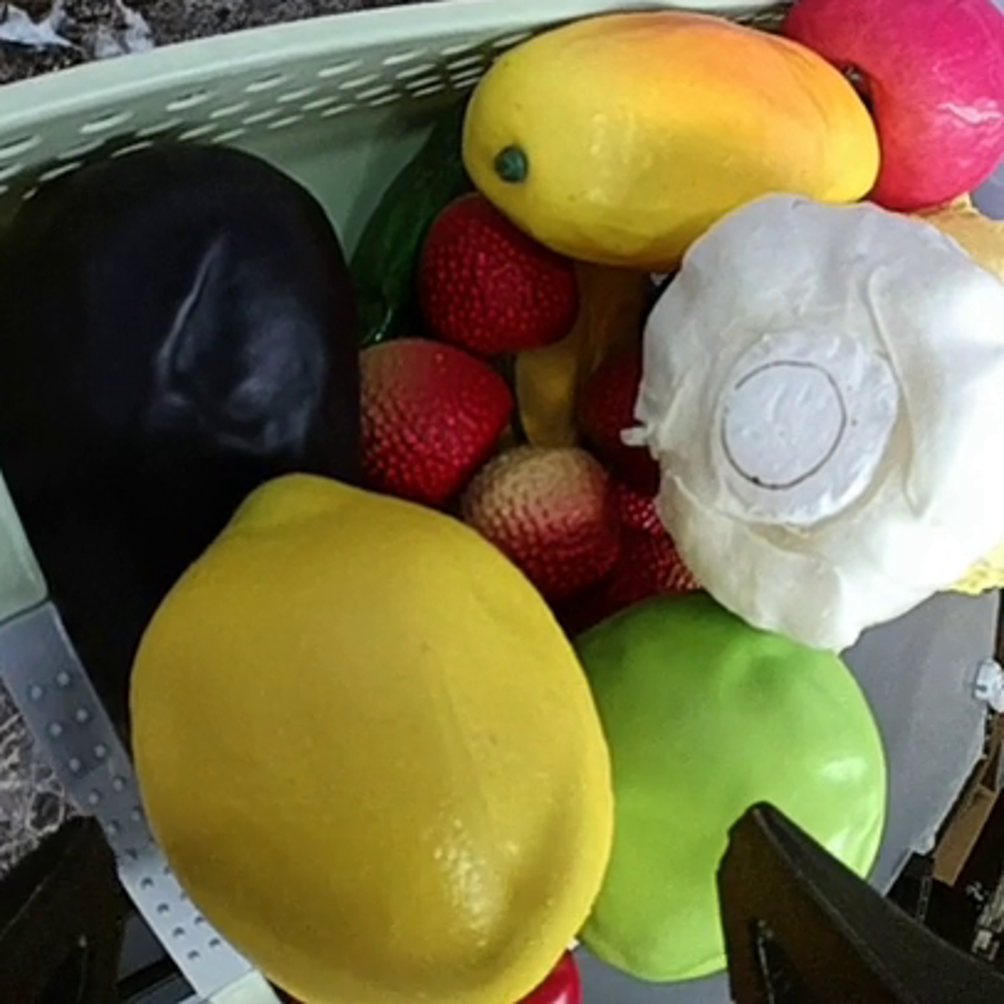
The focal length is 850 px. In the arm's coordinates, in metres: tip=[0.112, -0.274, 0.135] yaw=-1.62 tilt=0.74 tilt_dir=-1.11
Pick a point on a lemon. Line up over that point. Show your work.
Lemon: pixel (372, 750)
Where the gripper would land: (424, 864)
Gap right in the picture ≈ -0.006 m
Gap up in the picture ≈ 0.018 m
Picture right, in the arm's axes = (cos(yaw), sin(yaw)) = (cos(-1.62), sin(-1.62)) = (-0.049, -0.999)
Picture up, in the arm's axes = (-sin(yaw), cos(yaw)) = (0.999, -0.049)
Move = gap right × picture right + gap up × picture up = -0.006 × (-0.049, -0.999) + 0.018 × (0.999, -0.049) = (0.018, 0.005) m
Goal = tip + move = (0.112, -0.274) + (0.018, 0.005) = (0.130, -0.269) m
Distance to move = √(0.018² + 0.005²) = 0.019 m
Lined up before moving (within 0.02 m)? 0.019 < 0.02, so yes
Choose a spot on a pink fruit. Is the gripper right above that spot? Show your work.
Pink fruit: pixel (933, 53)
Where the gripper would land: (424, 864)
Gap right in the picture ≈ 0.168 m
Gap up in the picture ≈ 0.137 m
Picture right, in the arm's axes = (cos(yaw), sin(yaw)) = (cos(-1.62), sin(-1.62)) = (-0.049, -0.999)
Picture up, in the arm's axes = (-sin(yaw), cos(yaw)) = (0.999, -0.049)
Move = gap right × picture right + gap up × picture up = 0.168 × (-0.049, -0.999) + 0.137 × (0.999, -0.049) = (0.129, -0.175) m
Goal = tip + move = (0.112, -0.274) + (0.129, -0.175) = (0.241, -0.449) m
Distance to move = √(0.129² + (-0.175)²) = 0.217 m
Lined up (within 0.02 m)? 0.217 ≥ 0.02, so no
